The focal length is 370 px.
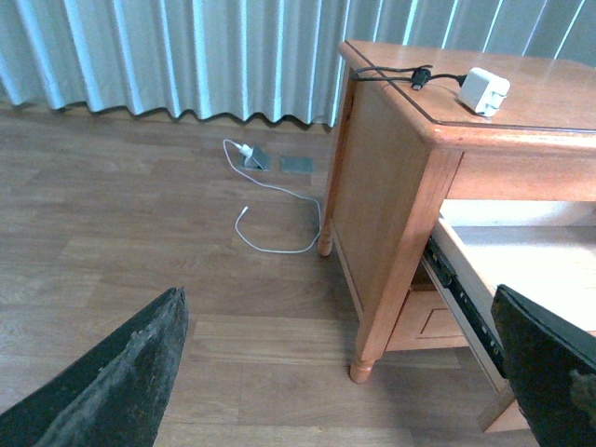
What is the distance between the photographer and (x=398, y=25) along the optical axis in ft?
4.566

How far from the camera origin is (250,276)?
2.991 feet

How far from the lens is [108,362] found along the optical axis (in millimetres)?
68

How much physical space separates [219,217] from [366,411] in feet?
2.171

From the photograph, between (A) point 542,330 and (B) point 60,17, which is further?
(B) point 60,17

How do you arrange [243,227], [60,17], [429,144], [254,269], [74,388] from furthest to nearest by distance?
[60,17] > [243,227] > [254,269] > [429,144] > [74,388]

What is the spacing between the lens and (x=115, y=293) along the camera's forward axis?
0.827 metres

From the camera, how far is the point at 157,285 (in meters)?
0.859

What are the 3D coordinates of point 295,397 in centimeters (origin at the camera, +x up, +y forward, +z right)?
(-30.4, 66.9, -0.4)

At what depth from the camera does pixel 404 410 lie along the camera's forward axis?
66.5 centimetres

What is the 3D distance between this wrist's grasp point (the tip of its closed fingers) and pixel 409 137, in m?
0.373

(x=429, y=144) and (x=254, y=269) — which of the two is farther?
(x=254, y=269)

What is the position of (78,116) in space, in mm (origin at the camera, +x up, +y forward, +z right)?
(472, 1551, -923)

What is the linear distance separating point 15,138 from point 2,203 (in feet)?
1.478

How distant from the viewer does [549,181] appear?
0.434m

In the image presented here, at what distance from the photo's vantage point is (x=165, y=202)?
3.679 feet

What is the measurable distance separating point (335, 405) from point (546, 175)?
1.630ft

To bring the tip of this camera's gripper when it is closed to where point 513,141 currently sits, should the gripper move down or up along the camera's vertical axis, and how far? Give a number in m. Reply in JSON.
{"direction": "up", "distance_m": 0.108}

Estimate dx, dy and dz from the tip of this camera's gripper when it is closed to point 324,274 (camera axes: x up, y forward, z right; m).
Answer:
(-0.096, 0.836, 0.057)

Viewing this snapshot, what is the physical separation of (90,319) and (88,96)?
1129mm

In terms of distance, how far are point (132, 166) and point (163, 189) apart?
0.194m

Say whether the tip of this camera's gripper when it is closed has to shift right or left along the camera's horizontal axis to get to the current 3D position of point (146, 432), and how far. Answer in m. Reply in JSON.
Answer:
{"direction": "left", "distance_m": 0.043}

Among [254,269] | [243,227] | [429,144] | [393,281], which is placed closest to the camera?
[429,144]

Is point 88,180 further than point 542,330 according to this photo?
Yes

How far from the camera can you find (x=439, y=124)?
1.198ft

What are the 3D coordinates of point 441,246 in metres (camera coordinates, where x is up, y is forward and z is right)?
(-0.021, 0.452, 0.176)

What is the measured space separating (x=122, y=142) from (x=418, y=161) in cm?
130.7
